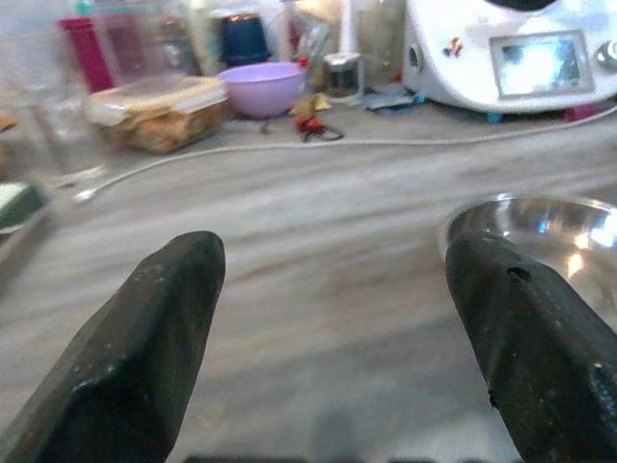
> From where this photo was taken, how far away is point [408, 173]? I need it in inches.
It's 14.6 in away.
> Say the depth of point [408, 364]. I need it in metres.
The camera is 0.188 m from point [408, 364].
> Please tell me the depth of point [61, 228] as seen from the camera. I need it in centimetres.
Somewhere near 32.6 cm.
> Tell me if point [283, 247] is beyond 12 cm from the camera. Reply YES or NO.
YES
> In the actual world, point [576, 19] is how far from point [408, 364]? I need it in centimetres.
Roughly 50.4 cm.
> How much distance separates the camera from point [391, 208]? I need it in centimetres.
Close to 31.4 cm.
